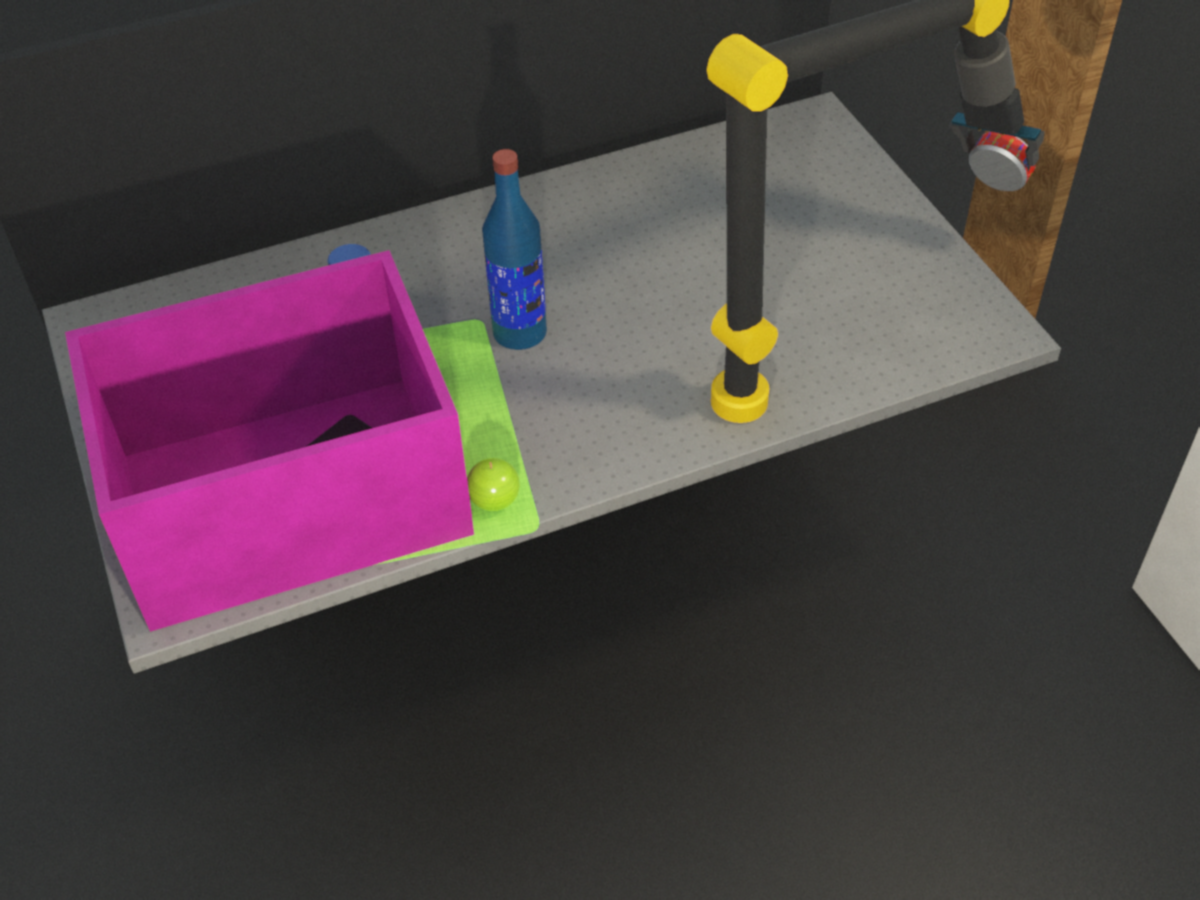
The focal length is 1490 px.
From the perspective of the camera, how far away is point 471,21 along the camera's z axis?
213.6 centimetres

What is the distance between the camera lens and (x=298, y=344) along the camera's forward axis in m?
1.901

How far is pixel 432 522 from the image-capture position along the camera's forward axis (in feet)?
5.884

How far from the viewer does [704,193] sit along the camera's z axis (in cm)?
227.2

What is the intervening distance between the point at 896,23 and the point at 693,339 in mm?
538

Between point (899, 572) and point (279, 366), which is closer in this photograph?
point (279, 366)

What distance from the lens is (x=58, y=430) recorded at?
2803mm

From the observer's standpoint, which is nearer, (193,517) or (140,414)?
(193,517)

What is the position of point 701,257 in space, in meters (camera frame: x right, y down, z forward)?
(0.148, -0.281, 2.175)

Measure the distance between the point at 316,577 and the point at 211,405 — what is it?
29.7 centimetres

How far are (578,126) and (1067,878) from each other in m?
1.355

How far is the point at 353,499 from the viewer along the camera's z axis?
1.714 meters

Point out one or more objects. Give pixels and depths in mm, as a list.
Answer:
- bottle (513, 261): 1935 mm

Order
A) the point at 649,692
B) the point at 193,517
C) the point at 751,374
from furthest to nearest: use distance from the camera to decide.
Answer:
the point at 649,692 → the point at 751,374 → the point at 193,517

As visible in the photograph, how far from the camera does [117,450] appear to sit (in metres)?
1.847

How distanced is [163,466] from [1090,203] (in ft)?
6.940

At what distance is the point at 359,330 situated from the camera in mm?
1921

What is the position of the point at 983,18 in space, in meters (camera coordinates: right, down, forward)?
(0.462, -0.520, 1.793)
